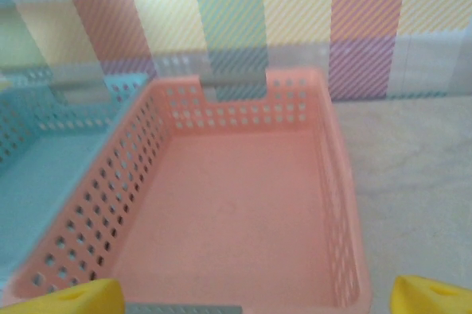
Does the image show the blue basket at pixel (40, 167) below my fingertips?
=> no
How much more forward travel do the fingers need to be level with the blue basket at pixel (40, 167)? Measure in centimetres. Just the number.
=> 30.3
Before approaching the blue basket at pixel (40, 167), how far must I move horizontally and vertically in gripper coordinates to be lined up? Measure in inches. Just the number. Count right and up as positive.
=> [-11.1, -3.9]
